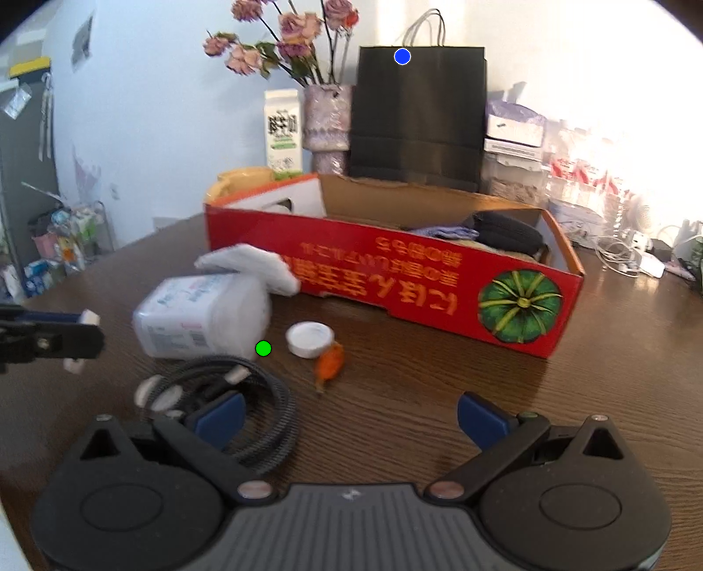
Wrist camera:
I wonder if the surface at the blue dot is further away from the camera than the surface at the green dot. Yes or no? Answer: yes
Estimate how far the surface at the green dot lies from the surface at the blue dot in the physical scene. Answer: They're about 589 mm apart.
